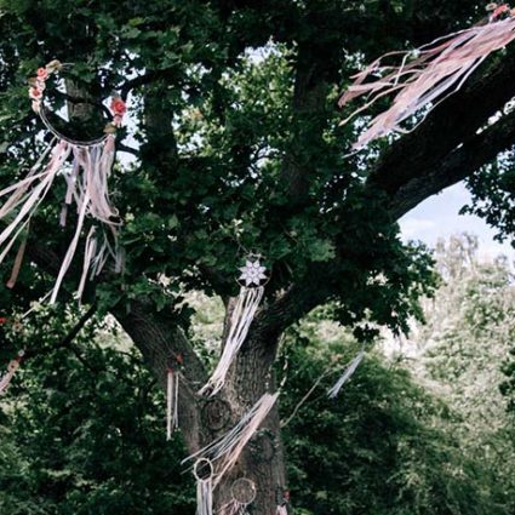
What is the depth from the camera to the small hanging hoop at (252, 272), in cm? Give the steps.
Edge pixels: (251, 253), (251, 287)
Physical size parallel to the image plane ~ 22.6 cm
Size in pixels = 287 - 253 = 34 px
Focal length ~ 690 px
Depth = focal length * physical size / size in pixels = 690 * 22.6 / 34 = 458.6 cm
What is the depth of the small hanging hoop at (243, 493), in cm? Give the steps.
Edge pixels: (244, 477), (244, 506)
Physical size parallel to the image plane ~ 28.2 cm
Size in pixels = 506 - 477 = 29 px
Depth = focal length * physical size / size in pixels = 690 * 28.2 / 29 = 671.0 cm
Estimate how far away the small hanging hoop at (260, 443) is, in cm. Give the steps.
Edge pixels: (262, 428), (262, 458)
Physical size parallel to the image plane ~ 29.9 cm
Size in pixels = 458 - 428 = 30 px
Depth = focal length * physical size / size in pixels = 690 * 29.9 / 30 = 687.7 cm
